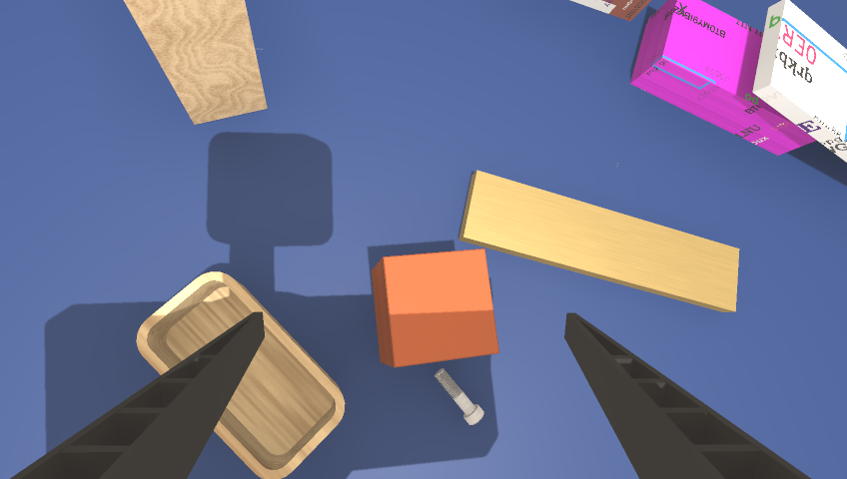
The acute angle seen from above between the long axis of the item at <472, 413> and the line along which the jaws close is 49 degrees.
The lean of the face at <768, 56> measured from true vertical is 10 degrees.
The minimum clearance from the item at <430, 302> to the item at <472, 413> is 0.5 cm.
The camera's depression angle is 73 degrees.
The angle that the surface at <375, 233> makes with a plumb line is 90 degrees.
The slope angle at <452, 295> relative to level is 0 degrees.
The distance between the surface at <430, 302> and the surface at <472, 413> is 5.6 cm.
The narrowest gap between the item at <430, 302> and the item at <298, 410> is 1.8 cm.
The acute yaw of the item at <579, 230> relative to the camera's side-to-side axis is 13 degrees.
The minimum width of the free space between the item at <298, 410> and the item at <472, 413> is 3.7 cm.
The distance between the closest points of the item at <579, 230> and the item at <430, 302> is 1.0 cm.
